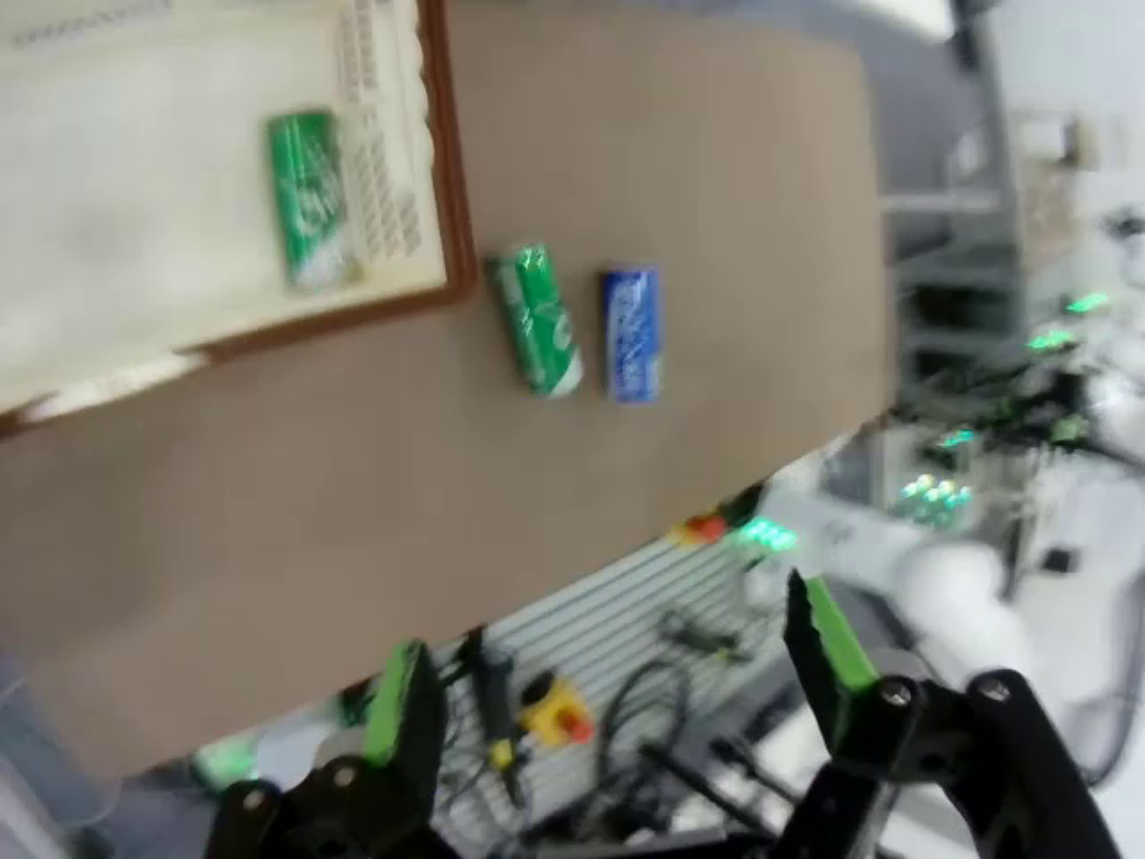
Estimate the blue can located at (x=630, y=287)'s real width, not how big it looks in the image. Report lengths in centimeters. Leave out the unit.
5.3
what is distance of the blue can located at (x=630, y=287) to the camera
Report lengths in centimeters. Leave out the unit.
59.0
